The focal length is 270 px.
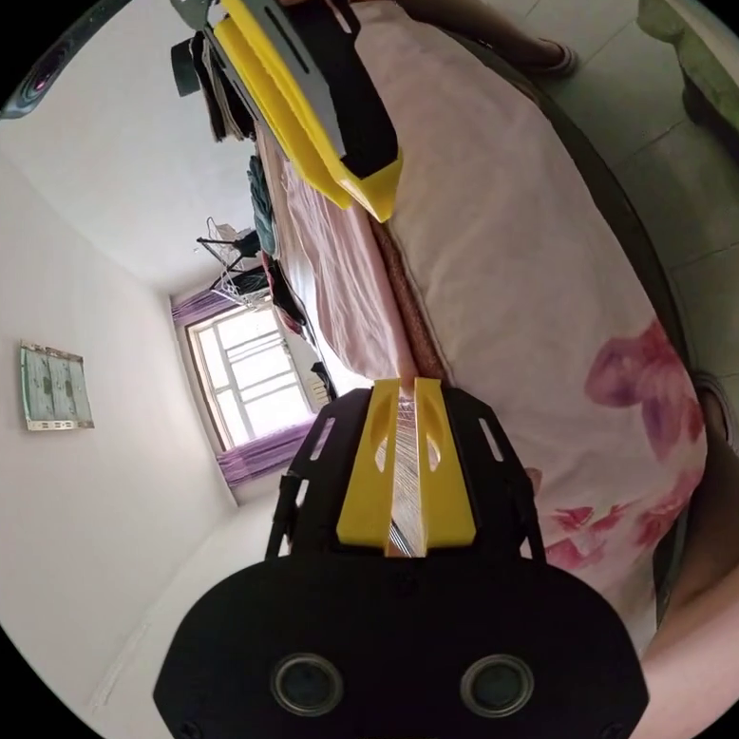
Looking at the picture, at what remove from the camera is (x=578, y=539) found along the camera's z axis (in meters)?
0.184

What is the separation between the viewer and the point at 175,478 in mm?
3328

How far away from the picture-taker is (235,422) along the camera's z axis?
4.987 metres

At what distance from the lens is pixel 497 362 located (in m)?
0.210

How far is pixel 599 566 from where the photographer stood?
0.168 m

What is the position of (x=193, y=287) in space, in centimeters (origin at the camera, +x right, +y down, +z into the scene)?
(-369.6, -170.3, 484.7)

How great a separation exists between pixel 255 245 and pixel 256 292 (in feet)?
3.022

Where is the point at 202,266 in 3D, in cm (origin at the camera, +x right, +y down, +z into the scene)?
(-319.5, -194.0, 440.4)

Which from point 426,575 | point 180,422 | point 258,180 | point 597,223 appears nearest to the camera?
point 426,575

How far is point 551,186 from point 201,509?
5.124 meters

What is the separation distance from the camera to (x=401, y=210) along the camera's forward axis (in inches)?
8.98

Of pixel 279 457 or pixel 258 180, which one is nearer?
pixel 258 180

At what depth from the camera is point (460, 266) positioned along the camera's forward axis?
211mm

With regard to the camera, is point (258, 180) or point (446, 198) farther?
point (258, 180)

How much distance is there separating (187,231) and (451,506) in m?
4.918

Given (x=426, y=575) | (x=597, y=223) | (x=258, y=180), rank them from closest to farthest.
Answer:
1. (x=426, y=575)
2. (x=597, y=223)
3. (x=258, y=180)

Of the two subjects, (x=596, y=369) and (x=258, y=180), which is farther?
(x=258, y=180)

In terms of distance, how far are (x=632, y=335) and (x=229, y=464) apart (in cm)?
566.7

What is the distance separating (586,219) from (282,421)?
5.463 meters

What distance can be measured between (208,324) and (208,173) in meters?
3.150

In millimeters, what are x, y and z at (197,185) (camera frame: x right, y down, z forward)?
(-2347, -2405, 2690)

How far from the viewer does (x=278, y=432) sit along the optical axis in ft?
15.891

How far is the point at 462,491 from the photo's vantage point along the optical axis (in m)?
0.070
